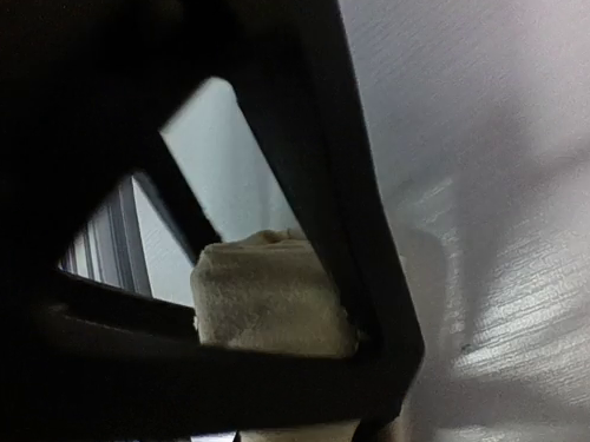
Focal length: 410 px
| depth excess of the spot at column 184, row 192 over the spot at column 358, row 323 | 52 millimetres. |
| measured depth of the spot at column 358, row 145 | 50 millimetres. |
| the spot at column 434, row 250 range from camera | 88 millimetres. |
| estimated depth of the spot at column 448, row 400 | 83 millimetres. |
| the spot at column 471, row 245 depth (from camera) | 82 millimetres. |
| the spot at column 178, row 274 distance from lens | 161 millimetres. |
| point-to-point distance the spot at column 448, row 400–the spot at column 358, row 323 | 40 millimetres. |
